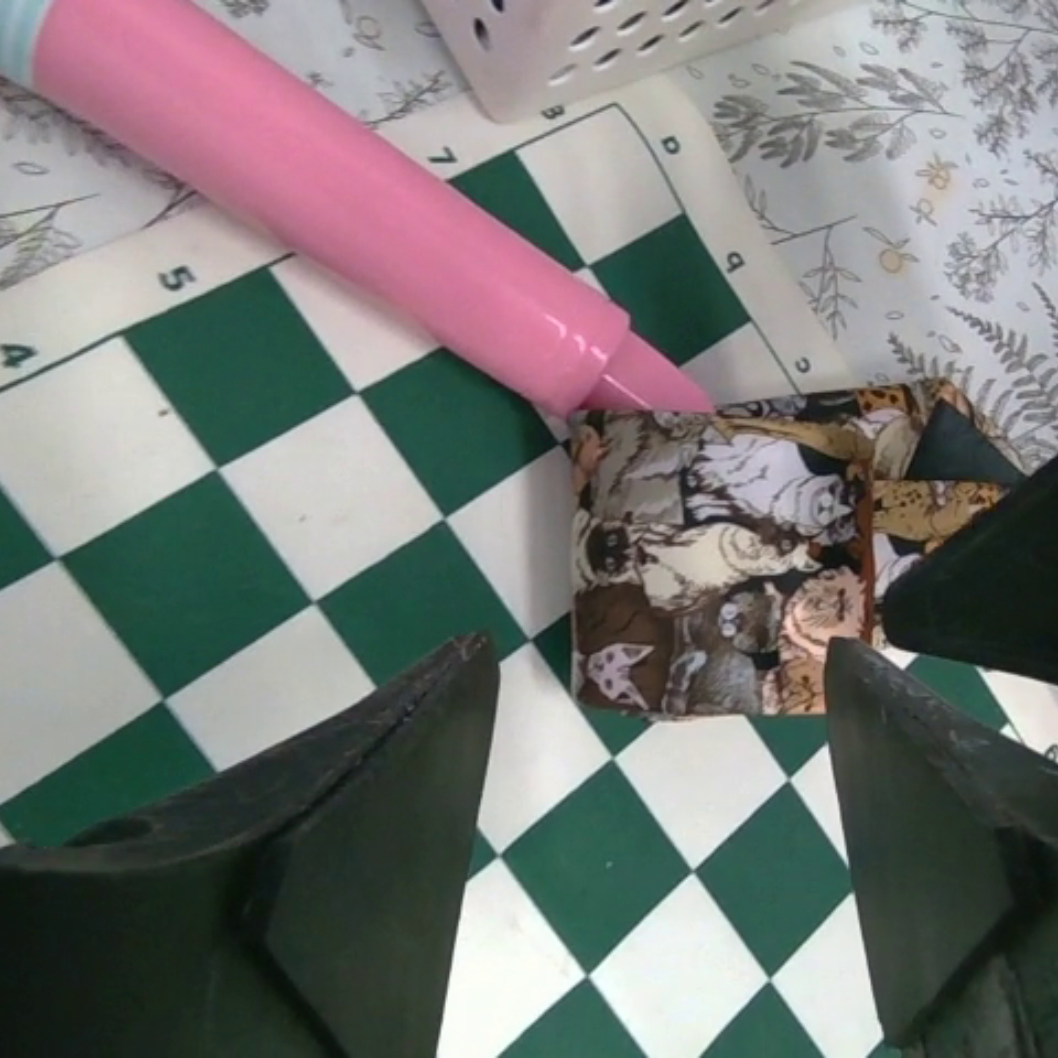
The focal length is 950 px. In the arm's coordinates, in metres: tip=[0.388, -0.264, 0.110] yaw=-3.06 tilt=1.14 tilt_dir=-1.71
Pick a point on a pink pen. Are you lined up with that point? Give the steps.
Pink pen: at (137, 65)
Spot straight below the gripper: (494, 691)
Gap right in the picture ~ -0.089 m
Gap up in the picture ~ 0.123 m
Picture right, in the arm's axes = (cos(yaw), sin(yaw)) = (cos(-3.06), sin(-3.06)) = (-0.997, -0.082)
Picture up, in the arm's axes = (-sin(yaw), cos(yaw)) = (0.082, -0.997)
Move = gap right * picture right + gap up * picture up = -0.089 * (-0.997, -0.082) + 0.123 * (0.082, -0.997) = (0.099, -0.115) m
New position = tip + move = (0.388, -0.264) + (0.099, -0.115) = (0.487, -0.379) m
Length of the move = sqrt(0.099**2 + (-0.115)**2) = 0.152 m
Lined up (within 0.02 m)? 0.152 >= 0.02, so no
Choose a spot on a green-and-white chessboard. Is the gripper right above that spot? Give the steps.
Green-and-white chessboard: at (133, 508)
Spot straight below the gripper: (494, 691)
Gap right in the picture ~ -0.082 m
Gap up in the picture ~ 0.038 m
Picture right, in the arm's axes = (cos(yaw), sin(yaw)) = (cos(-3.06), sin(-3.06)) = (-0.997, -0.082)
Picture up, in the arm's axes = (-sin(yaw), cos(yaw)) = (0.082, -0.997)
Move = gap right * picture right + gap up * picture up = -0.082 * (-0.997, -0.082) + 0.038 * (0.082, -0.997) = (0.085, -0.031) m
New position = tip + move = (0.388, -0.264) + (0.085, -0.031) = (0.473, -0.295) m
Length of the move = sqrt(0.085**2 + (-0.031)**2) = 0.090 m
Lined up (within 0.02 m)? 0.090 >= 0.02, so no
